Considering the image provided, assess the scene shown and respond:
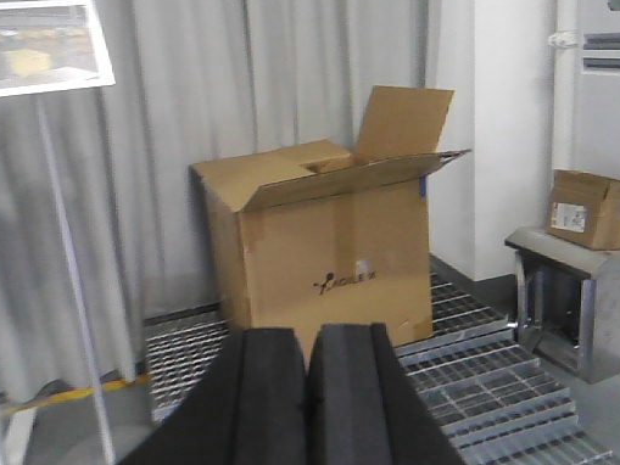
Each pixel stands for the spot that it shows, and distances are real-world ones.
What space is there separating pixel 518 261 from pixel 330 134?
742mm

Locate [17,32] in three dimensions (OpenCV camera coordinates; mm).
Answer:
(-599, -411, 1224)

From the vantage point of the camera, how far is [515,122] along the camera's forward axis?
2.06 meters

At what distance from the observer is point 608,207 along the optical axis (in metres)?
1.69

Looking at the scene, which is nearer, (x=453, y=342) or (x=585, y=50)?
(x=453, y=342)

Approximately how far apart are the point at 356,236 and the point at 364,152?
1.407 feet

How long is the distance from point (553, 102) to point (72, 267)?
5.158 ft

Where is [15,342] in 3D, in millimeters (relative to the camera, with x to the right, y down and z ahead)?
(-884, 330, 1821)

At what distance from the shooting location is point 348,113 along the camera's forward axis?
2.03 m

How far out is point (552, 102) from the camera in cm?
203.6

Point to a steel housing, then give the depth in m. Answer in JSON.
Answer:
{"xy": [570, 302], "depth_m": 1.766}

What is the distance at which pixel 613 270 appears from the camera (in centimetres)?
168.3

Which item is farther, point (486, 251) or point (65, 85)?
point (486, 251)

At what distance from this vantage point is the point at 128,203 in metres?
1.87

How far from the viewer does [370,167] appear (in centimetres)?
128.0

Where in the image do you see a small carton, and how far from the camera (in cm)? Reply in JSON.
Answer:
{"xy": [591, 207], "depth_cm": 171.9}

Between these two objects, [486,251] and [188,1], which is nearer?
[188,1]

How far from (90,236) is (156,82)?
1.674ft

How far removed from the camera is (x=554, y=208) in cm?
184.5
